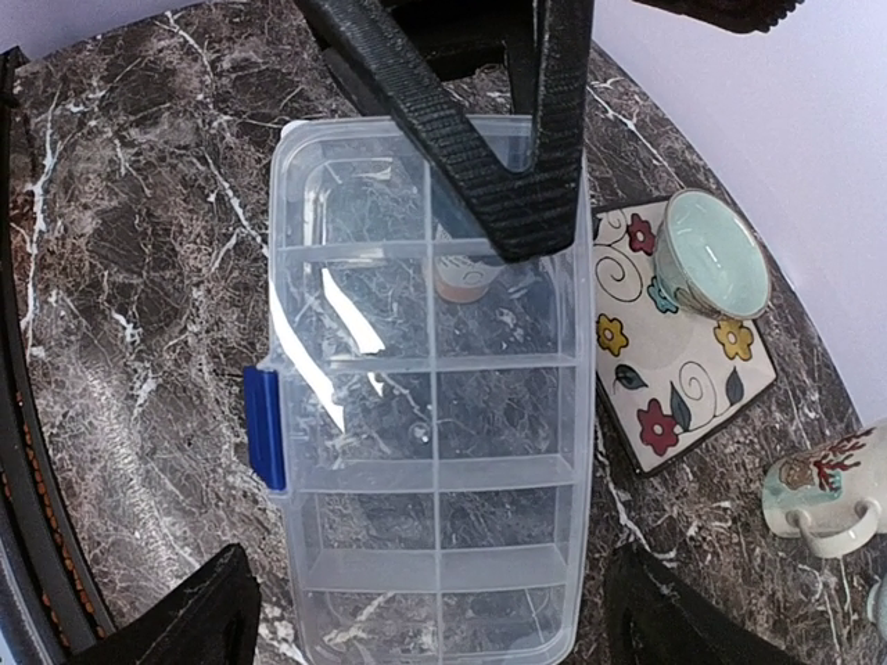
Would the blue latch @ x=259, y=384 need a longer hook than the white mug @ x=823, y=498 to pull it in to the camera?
no
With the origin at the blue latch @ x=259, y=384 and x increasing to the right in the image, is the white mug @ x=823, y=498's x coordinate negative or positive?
positive
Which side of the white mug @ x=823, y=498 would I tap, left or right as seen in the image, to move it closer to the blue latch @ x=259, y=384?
right
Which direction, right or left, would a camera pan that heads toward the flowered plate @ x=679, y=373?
right
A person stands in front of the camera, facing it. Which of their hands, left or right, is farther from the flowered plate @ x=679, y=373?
right
